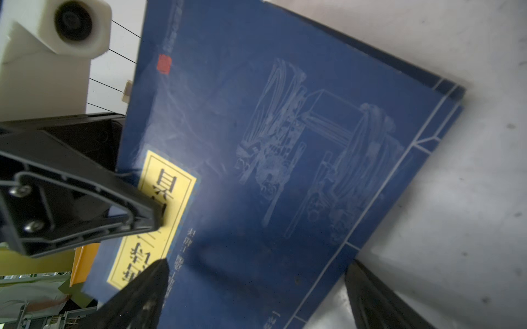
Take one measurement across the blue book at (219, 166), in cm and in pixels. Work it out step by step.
Actual size ≈ 13.7 cm
Edges: (120, 147), (396, 200)
Apparent size = √((396 - 120)² + (200 - 147)²) = 281 px
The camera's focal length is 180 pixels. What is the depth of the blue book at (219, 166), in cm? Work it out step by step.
Depth = focal length × actual size / apparent size = 180 × 13.7 / 281 = 8.8 cm
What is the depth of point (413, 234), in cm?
8.2
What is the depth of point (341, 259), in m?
0.090
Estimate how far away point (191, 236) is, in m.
0.102
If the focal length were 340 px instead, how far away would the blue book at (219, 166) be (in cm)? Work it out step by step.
Depth = focal length × actual size / apparent size = 340 × 13.7 / 281 = 16.6 cm
